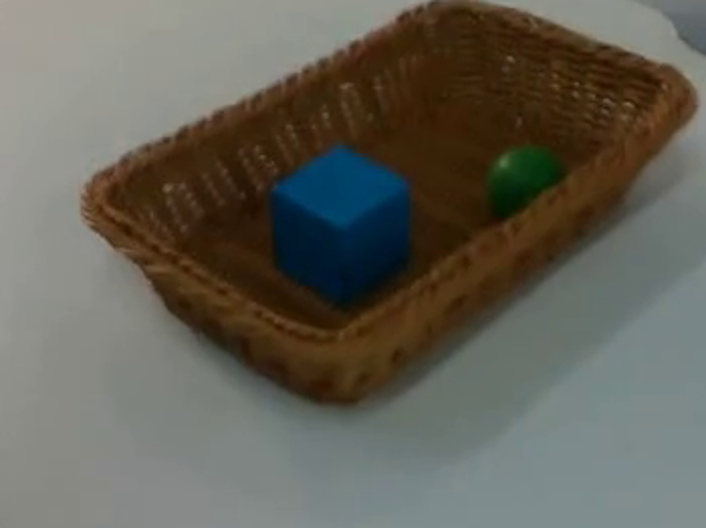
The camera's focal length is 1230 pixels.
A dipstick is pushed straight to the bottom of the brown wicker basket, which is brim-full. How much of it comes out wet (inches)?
2.1
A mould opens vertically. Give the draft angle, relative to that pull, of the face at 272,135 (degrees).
19
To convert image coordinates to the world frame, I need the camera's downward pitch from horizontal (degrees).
40
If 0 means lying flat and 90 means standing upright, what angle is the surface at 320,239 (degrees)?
90
